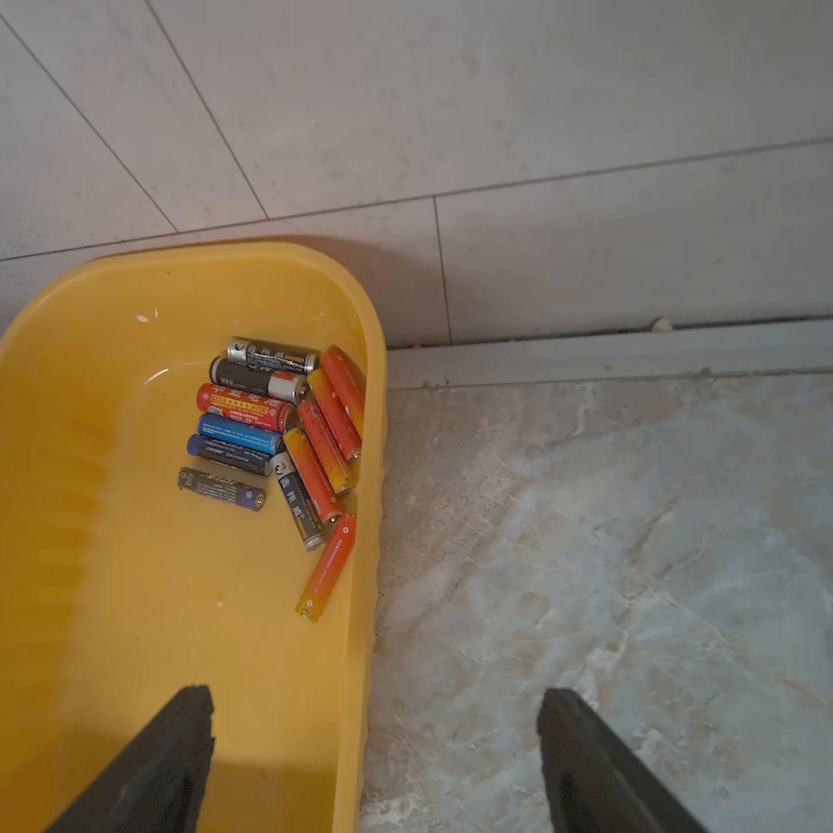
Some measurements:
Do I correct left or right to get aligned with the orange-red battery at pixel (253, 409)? Left.
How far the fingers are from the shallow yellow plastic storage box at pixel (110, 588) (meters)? That's about 0.190 m.
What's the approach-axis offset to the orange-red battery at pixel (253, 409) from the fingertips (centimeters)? Around 14.4 cm forward.
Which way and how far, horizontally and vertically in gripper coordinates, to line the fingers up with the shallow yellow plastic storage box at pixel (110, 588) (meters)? Move the gripper 0.132 m left and 0.077 m down.
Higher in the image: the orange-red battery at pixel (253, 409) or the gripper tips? The orange-red battery at pixel (253, 409) is higher in the image.
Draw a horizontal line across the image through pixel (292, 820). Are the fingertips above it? Yes.
